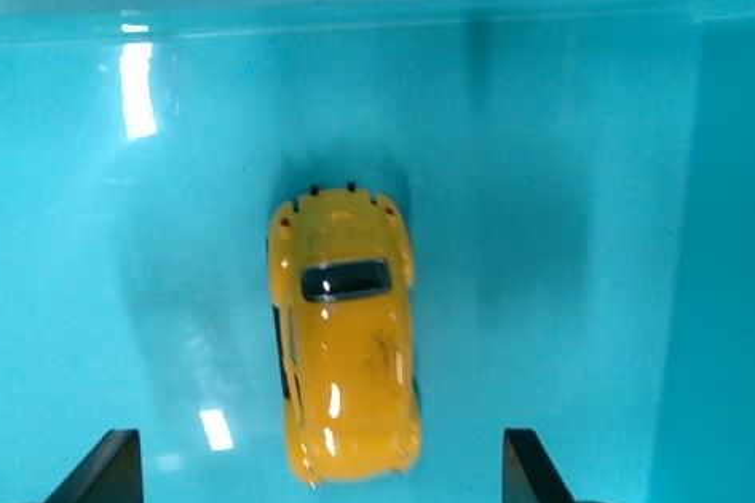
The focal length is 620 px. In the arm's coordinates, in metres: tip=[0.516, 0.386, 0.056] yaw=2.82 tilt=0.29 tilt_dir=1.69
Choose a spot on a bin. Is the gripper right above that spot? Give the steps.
Bin: pixel (39, 219)
Where the gripper would land: (320, 408)
Gap right in the image: about -0.081 m
Gap up in the image: about 0.050 m
Image right, in the arm's axes = (cos(yaw), sin(yaw)) = (cos(2.82), sin(2.82)) = (-0.949, 0.316)
Image up, in the arm's axes = (-sin(yaw), cos(yaw)) = (-0.316, -0.949)
Move = gap right * image right + gap up * image up = -0.081 * (-0.949, 0.316) + 0.050 * (-0.316, -0.949) = (0.061, -0.073) m
New position = tip + move = (0.516, 0.386) + (0.061, -0.073) = (0.577, 0.313) m
Length of the move = sqrt(0.061^2 + (-0.073)^2) = 0.095 m
Lined up (within 0.02 m)? 0.095 >= 0.02, so no
